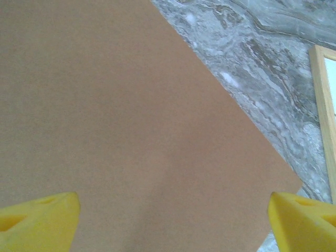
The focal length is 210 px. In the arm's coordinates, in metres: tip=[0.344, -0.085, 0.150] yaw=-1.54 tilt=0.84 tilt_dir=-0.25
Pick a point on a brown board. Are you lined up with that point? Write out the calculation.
Brown board: pixel (131, 105)
Where the gripper would land if it went straight down: (136, 202)
Offset right in the image ≈ -0.013 m
Offset up in the image ≈ 0.107 m
Image right, in the arm's axes = (cos(yaw), sin(yaw)) = (cos(-1.54), sin(-1.54)) = (0.031, -1.000)
Image up, in the arm's axes = (-sin(yaw), cos(yaw)) = (1.000, 0.031)
Move = offset right * image right + offset up * image up = -0.013 * (0.031, -1.000) + 0.107 * (1.000, 0.031) = (0.107, 0.016) m
Goal = tip + move = (0.344, -0.085) + (0.107, 0.016) = (0.451, -0.069) m
Distance to move = sqrt(0.107^2 + 0.016^2) = 0.108 m
Lined up (within 0.02 m)? 0.108 >= 0.02, so no
